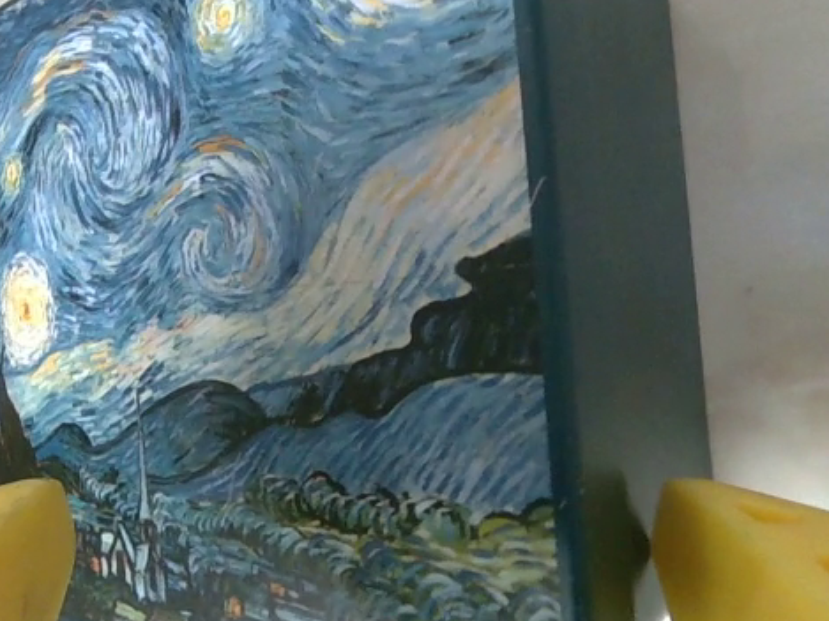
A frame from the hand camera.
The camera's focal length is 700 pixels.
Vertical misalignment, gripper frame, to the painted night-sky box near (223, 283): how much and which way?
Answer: up 2.2 cm
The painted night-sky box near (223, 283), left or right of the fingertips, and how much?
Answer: left 2.1 cm
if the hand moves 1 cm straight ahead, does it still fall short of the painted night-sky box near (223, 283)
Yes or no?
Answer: yes
